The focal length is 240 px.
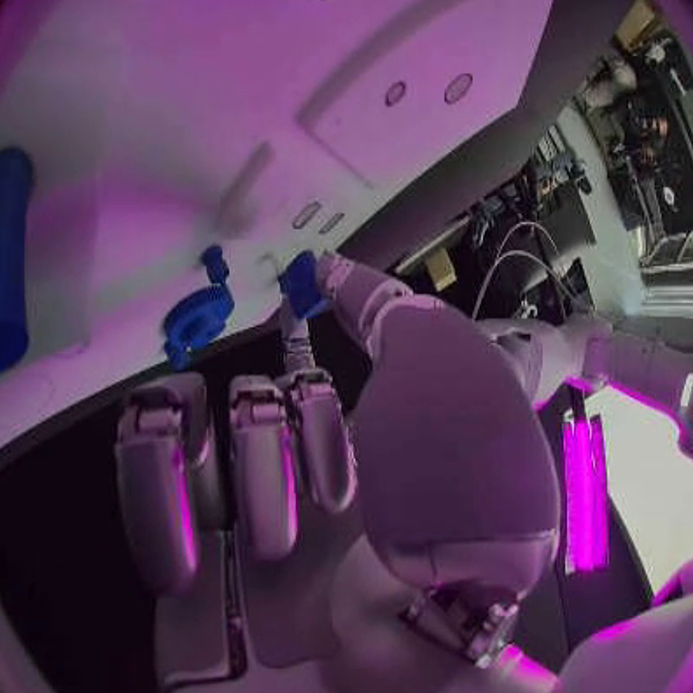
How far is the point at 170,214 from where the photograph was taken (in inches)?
3.28

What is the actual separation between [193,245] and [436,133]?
6.99 inches

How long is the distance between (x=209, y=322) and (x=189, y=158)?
0.123 metres

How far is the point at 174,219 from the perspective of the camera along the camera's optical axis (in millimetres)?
87

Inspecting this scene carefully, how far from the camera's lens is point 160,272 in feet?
0.354

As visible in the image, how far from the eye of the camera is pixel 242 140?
3.07 inches

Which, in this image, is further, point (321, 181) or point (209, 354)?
point (209, 354)

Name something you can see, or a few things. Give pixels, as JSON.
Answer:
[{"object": "board", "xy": [205, 76]}]

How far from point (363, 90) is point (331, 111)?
16 millimetres

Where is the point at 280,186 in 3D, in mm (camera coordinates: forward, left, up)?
(118, 37, 72)

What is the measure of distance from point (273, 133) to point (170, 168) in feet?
0.147

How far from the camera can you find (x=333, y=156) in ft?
0.395

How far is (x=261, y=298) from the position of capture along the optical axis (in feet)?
0.838

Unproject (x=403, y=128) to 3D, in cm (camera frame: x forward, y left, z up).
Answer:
(12.2, -3.5, 11.0)

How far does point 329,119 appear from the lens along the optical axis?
90 millimetres

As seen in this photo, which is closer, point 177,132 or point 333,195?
point 177,132

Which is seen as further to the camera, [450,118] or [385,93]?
[450,118]

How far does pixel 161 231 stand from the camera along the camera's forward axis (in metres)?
0.087
